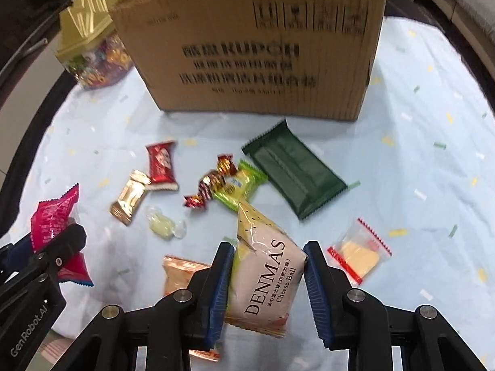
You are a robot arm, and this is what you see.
Does the green packet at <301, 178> have a width larger than 2.8 centimetres? Yes or no?
Yes.
As the image shows it, is the brown cardboard box at <268, 30> left or right of the light blue cloth at <463, 258>?
left
In the picture, is the green packet further left or further right than the light blue cloth at <463, 258>?
left
Is the green packet down or up from the light blue cloth at <463, 258> as it appears in the image?
up
The green packet doesn't move. Which direction in the frame, up or down, does the brown cardboard box at <268, 30> have to travel to reach it?
down
